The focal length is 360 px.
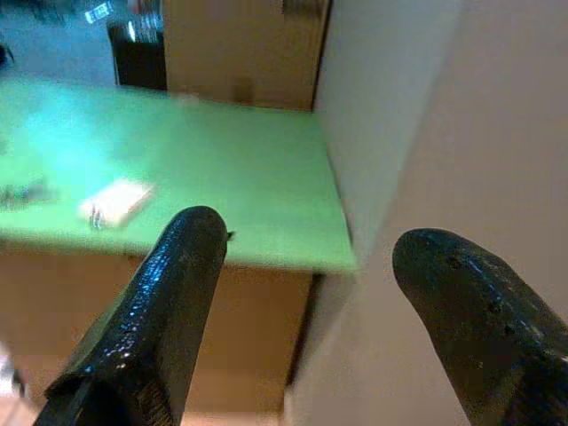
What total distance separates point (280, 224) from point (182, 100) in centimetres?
45.9

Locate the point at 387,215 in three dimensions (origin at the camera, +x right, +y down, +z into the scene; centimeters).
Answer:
(9.8, 0.5, 34.4)

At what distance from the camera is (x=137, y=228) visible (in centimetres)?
42.5

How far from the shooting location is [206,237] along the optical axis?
3.52 inches

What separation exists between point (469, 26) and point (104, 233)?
1.302 feet

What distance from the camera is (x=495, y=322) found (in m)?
0.065

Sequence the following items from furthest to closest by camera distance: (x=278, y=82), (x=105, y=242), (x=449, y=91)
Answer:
1. (x=278, y=82)
2. (x=105, y=242)
3. (x=449, y=91)

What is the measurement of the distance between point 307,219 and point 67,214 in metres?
0.292

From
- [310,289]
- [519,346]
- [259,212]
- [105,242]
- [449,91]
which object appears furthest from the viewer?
[310,289]

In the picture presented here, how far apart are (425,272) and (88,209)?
0.446 meters

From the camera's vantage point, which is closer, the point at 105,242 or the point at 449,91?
the point at 449,91

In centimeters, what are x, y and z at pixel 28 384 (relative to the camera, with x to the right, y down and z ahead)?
(-51.1, 34.9, 72.9)

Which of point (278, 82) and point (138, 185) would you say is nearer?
point (138, 185)

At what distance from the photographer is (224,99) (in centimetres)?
81.7

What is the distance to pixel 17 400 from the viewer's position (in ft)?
2.560

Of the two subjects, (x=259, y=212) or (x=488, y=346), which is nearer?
(x=488, y=346)

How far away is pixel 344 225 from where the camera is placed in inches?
18.82

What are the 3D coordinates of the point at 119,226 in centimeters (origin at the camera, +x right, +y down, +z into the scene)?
(-19.2, 1.9, 42.2)

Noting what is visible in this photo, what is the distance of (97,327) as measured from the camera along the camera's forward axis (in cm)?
6.1

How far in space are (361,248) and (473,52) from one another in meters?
0.231

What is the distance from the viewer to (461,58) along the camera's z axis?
0.804ft

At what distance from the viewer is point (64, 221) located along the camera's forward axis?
41.8 centimetres

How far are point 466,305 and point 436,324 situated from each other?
14mm
